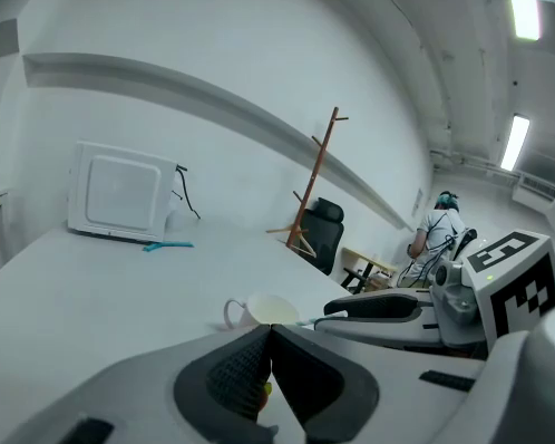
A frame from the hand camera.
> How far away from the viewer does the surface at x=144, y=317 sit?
19.6 cm
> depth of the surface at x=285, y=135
119.7 cm
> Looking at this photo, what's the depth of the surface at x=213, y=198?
103.8 cm
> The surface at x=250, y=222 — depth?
121.9 cm
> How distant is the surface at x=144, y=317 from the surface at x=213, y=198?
91.7 cm
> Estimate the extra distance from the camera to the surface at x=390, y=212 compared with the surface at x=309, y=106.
124.3 cm
